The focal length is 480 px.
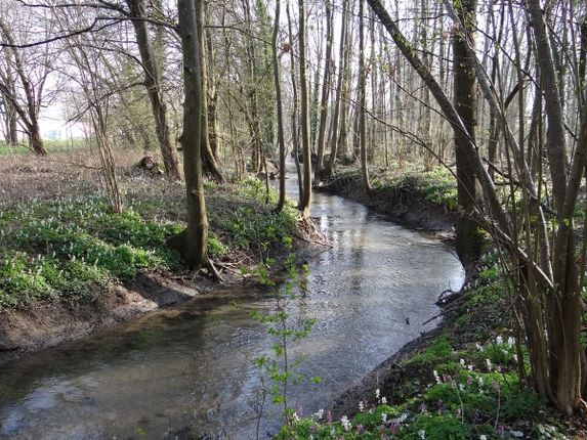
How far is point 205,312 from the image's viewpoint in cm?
838

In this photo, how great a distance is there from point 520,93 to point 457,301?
17.5 ft

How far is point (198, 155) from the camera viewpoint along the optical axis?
8837 millimetres

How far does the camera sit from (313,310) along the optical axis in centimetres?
841

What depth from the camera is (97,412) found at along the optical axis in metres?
5.15

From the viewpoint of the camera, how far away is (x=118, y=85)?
1087 cm

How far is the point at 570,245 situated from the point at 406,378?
7.46ft

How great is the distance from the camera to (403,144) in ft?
78.8

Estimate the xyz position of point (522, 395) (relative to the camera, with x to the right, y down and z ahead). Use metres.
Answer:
(1.60, 1.23, 3.45)

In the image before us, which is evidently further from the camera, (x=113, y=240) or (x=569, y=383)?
(x=113, y=240)

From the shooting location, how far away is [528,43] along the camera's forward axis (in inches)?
132

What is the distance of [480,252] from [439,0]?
241 inches

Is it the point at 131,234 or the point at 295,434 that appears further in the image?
the point at 131,234

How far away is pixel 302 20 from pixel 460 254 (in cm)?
759

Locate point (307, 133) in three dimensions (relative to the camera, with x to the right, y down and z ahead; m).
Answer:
(0.40, -2.48, 13.80)

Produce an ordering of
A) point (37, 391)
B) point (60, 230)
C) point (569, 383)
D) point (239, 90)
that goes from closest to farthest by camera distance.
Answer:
point (569, 383)
point (37, 391)
point (60, 230)
point (239, 90)

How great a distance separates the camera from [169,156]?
1539cm

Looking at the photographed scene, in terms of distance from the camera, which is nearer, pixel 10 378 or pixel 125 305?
pixel 10 378

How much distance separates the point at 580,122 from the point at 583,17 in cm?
79

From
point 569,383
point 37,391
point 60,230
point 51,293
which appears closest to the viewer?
point 569,383

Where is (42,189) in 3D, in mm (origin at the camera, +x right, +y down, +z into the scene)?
(-6571, -792, 12340)

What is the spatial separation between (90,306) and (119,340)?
38.6 inches

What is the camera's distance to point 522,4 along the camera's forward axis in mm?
3078
